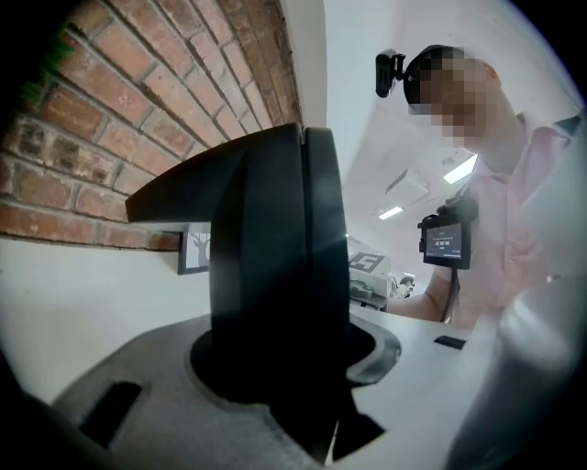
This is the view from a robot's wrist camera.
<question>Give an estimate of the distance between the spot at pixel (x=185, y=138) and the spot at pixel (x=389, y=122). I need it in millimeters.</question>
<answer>Best guess: 2480 millimeters.</answer>
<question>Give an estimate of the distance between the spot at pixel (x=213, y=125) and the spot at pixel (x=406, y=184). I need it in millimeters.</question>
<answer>Best guess: 3075 millimeters.</answer>
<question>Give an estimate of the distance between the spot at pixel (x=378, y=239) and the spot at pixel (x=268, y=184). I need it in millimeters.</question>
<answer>Best guess: 5391 millimeters.</answer>
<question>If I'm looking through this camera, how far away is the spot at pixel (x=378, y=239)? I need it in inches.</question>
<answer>I'd say 177.6 inches.</answer>
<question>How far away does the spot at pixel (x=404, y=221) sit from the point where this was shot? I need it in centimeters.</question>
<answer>Its depth is about 328.1 centimeters.</answer>
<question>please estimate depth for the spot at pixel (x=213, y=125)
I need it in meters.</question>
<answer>0.255 meters.</answer>
